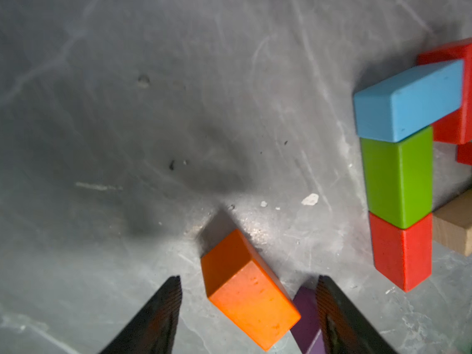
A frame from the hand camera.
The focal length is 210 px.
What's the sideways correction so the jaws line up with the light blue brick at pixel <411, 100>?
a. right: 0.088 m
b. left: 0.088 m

a

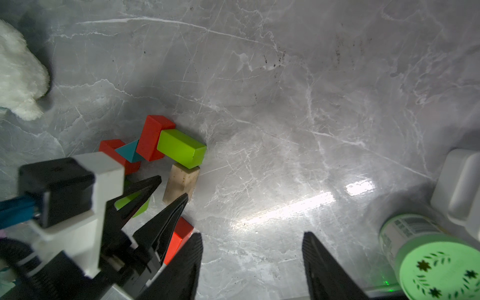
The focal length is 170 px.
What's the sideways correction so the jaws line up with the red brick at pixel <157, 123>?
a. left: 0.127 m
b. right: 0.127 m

a

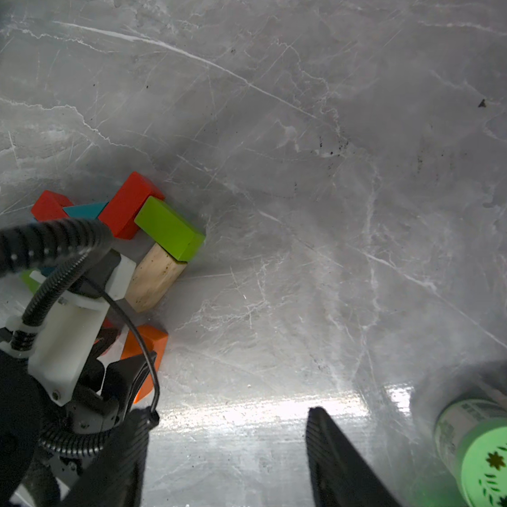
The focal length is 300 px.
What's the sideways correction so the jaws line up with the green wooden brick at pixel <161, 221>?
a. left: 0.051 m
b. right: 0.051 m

a

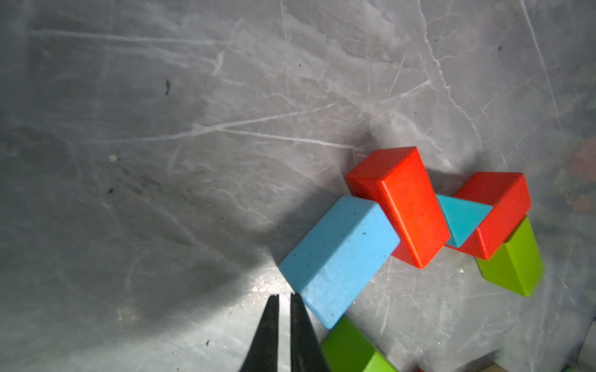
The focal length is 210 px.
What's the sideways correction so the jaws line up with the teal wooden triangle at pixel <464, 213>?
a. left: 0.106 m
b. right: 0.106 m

b

